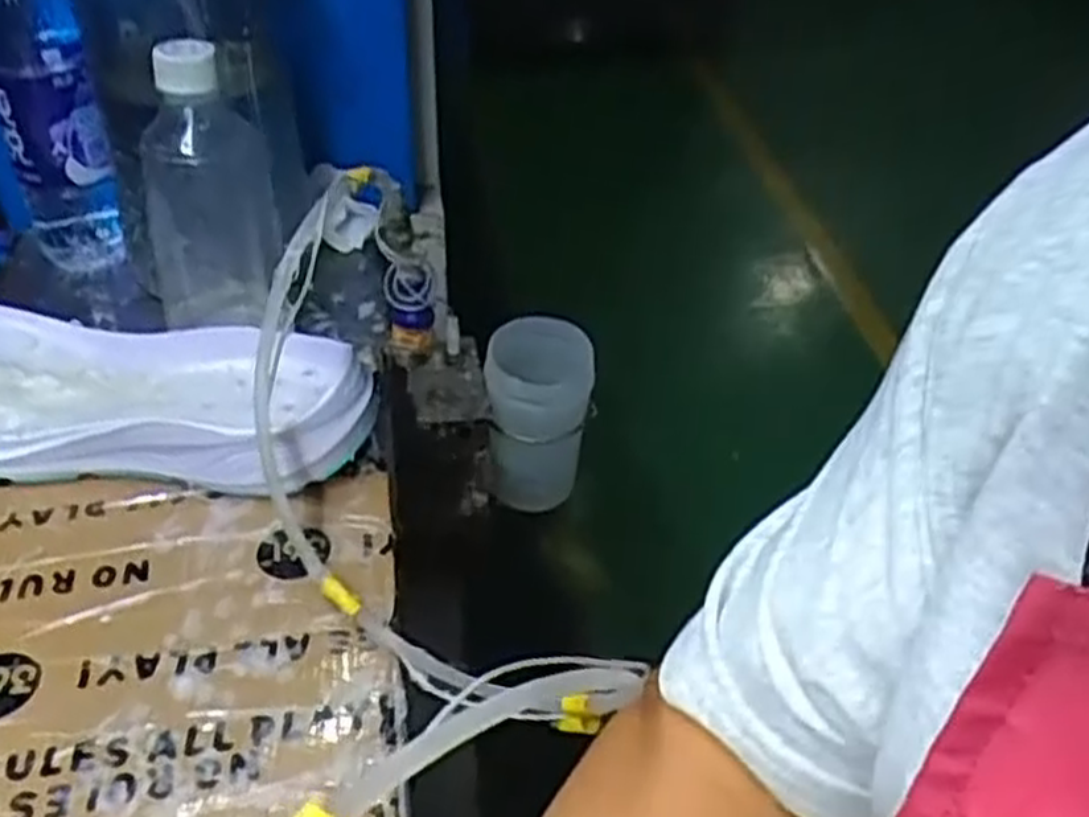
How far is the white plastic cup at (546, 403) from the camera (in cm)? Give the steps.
Opposite edges: (539, 315), (539, 512)
True size ≈ 14.0 cm
Apparent size = 512 − 315 = 197 px
Focal length ≈ 1020 px
Depth = focal length × true size ÷ apparent size = 1020 × 14.0 ÷ 197 = 72.5 cm
